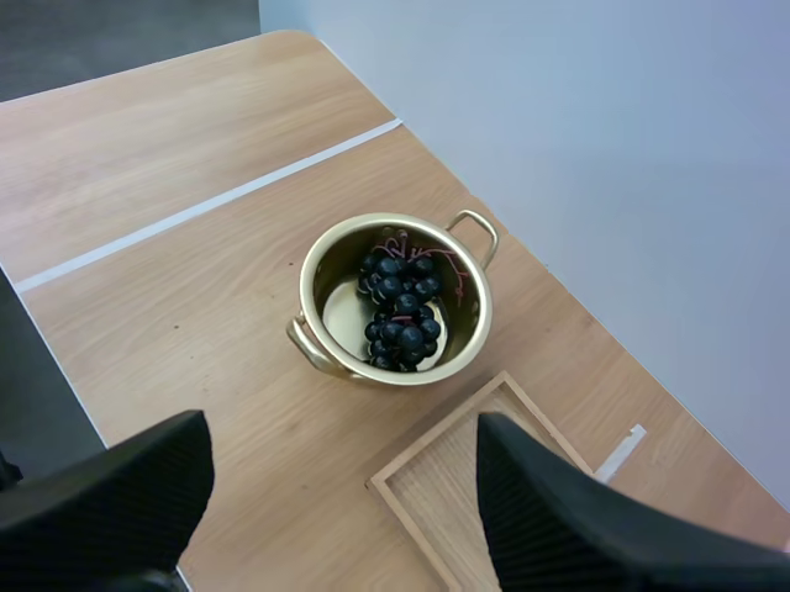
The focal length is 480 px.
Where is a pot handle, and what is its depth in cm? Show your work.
Pixel: (314, 354)
Endpoints: (291, 319), (333, 374)
Apparent size = √((333 - 291)² + (374 - 319)²) = 69 px
Physical size ≈ 5.0 cm
Depth = focal length · physical size / apparent size = 480 · 5.0 / 69 = 34.8 cm
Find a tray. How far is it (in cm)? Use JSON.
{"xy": [426, 487], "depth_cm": 39.2}
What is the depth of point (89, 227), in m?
0.450
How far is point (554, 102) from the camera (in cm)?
43.8
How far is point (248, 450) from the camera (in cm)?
38.5
